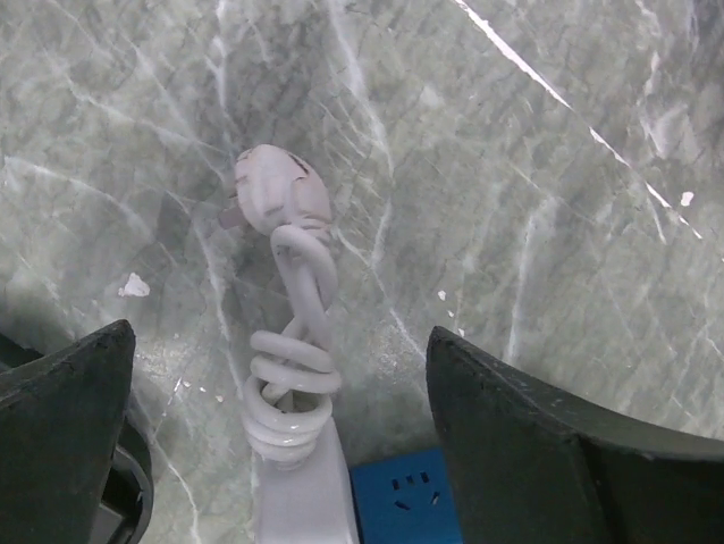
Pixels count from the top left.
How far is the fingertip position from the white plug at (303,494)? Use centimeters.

5.7 centimeters.

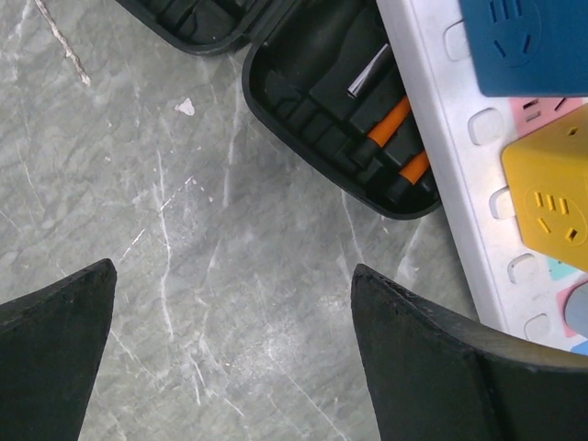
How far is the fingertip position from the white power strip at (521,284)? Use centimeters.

16.8 centimeters.

